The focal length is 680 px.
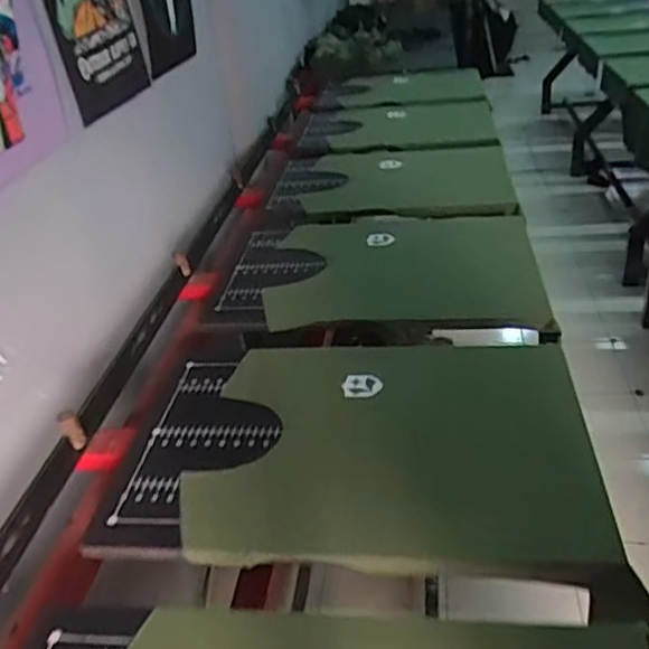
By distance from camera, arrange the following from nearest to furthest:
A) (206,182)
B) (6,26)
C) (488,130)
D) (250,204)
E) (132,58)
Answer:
(6,26) → (132,58) → (206,182) → (250,204) → (488,130)

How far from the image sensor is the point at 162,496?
82.5 cm

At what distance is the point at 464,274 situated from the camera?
4.386 feet

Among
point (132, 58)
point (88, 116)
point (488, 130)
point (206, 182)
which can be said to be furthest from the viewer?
point (488, 130)

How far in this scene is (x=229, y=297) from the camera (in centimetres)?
120.5

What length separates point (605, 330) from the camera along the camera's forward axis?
2298 millimetres

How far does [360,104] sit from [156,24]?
89.4cm

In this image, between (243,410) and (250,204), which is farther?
(250,204)

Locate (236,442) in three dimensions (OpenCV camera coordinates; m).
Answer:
(-0.114, 0.154, 0.888)

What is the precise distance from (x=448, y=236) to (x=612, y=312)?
1.246 metres

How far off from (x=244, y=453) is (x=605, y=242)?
2134mm

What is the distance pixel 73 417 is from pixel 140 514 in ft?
0.549

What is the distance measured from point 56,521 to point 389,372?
0.477m

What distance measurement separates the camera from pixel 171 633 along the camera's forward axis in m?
0.667

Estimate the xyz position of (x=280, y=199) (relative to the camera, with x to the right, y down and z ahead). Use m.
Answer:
(-0.102, -0.287, 1.567)

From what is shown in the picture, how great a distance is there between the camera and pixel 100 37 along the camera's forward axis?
1138 millimetres

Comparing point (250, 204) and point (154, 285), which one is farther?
point (250, 204)

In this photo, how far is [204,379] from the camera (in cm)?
101.0

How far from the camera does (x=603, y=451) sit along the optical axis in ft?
6.061

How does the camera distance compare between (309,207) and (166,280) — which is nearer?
(166,280)

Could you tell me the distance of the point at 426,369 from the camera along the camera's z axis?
3.172ft

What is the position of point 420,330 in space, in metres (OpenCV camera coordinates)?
(0.155, 0.010, 1.104)

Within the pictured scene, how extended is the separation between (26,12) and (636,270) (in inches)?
87.77
